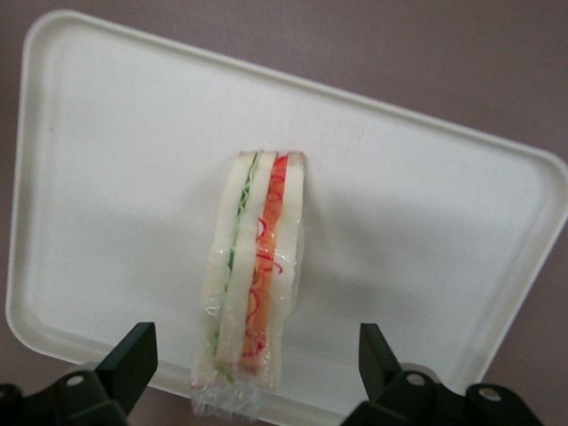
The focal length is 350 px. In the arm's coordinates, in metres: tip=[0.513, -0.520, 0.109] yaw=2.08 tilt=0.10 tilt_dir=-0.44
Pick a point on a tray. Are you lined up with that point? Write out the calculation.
Tray: pixel (435, 217)
Spot straight below the gripper: (267, 303)
Offset right in the picture ~ 0.112 m
Offset up in the picture ~ 0.032 m
Picture right, in the arm's axes = (cos(yaw), sin(yaw)) = (cos(2.08), sin(2.08)) = (-0.487, 0.873)
Picture up, in the arm's axes = (-sin(yaw), cos(yaw)) = (-0.873, -0.487)
Move = offset right * picture right + offset up * picture up = 0.112 * (-0.487, 0.873) + 0.032 * (-0.873, -0.487) = (-0.082, 0.082) m
Goal = tip + move = (0.513, -0.520) + (-0.082, 0.082) = (0.431, -0.438) m
Length of the move = sqrt((-0.082)**2 + 0.082**2) = 0.116 m
Lined up (within 0.02 m)? 0.116 >= 0.02, so no
